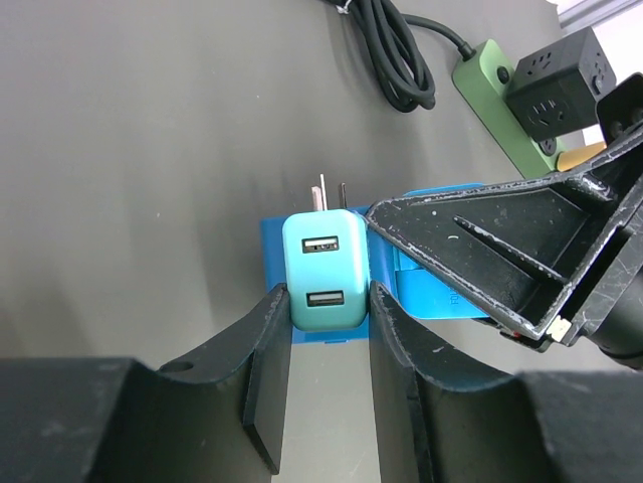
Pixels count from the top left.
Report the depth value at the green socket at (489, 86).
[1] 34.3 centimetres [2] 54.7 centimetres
1
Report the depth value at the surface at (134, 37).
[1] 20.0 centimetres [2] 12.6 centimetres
1
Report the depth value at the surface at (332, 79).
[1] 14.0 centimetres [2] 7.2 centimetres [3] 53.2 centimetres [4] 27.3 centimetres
4
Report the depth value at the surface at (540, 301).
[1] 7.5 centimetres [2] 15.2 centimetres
2
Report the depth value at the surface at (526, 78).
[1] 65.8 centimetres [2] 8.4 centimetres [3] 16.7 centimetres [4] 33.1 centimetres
4
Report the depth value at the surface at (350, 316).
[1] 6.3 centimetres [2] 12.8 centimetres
2
